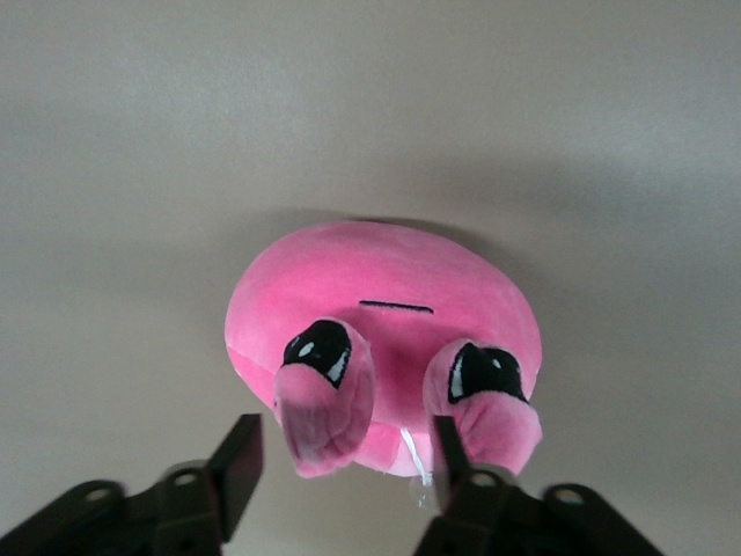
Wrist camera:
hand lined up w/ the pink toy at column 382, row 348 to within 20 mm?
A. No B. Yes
A.
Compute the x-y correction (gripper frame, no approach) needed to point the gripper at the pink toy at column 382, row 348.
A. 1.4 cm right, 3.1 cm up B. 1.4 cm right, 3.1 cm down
A.
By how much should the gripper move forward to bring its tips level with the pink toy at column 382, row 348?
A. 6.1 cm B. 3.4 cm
B.
